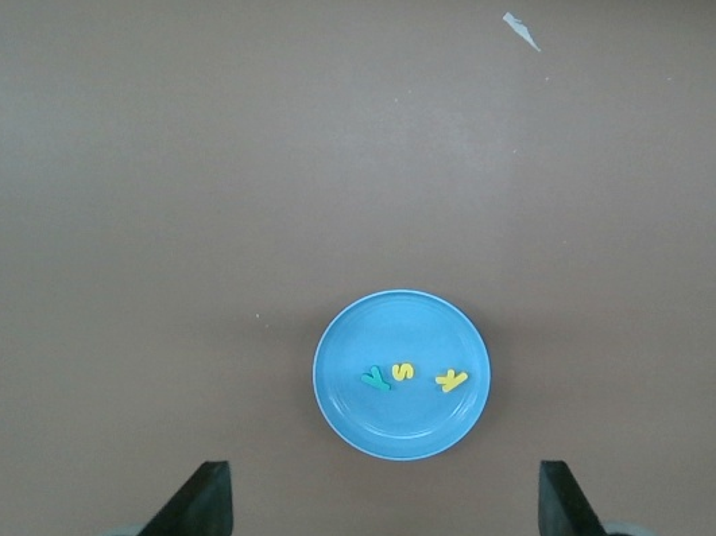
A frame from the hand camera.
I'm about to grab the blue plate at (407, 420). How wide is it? Edge to edge, the blue plate at (407, 420) spans 7.8 inches.
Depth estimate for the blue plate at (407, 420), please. From the lens, the blue plate at (407, 420) is about 24.0 inches away.
